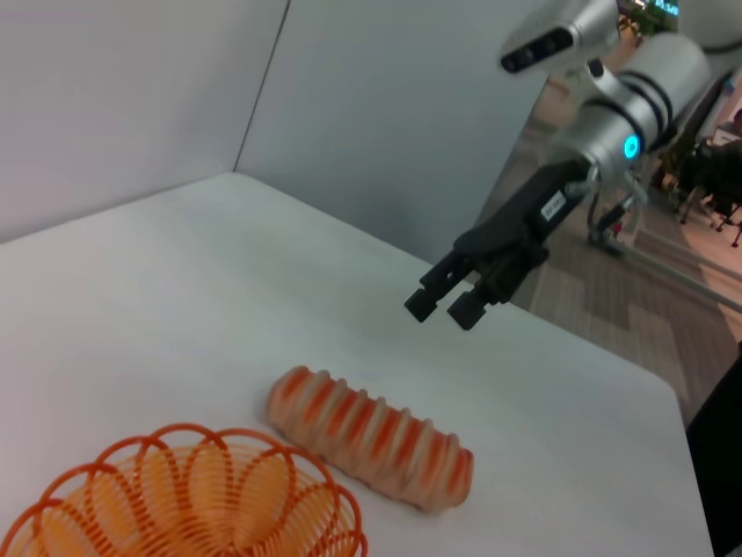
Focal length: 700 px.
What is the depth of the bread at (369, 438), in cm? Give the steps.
Actual size ~ 14.0 cm
Endpoints: (272, 390), (470, 489)
Apparent size = sqrt((470 - 272)**2 + (489 - 390)**2) = 221 px
Depth = focal length * actual size / apparent size = 700 * 14.0 / 221 = 44.3 cm
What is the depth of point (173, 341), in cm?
51.0
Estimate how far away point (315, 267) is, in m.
0.71
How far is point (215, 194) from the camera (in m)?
0.79
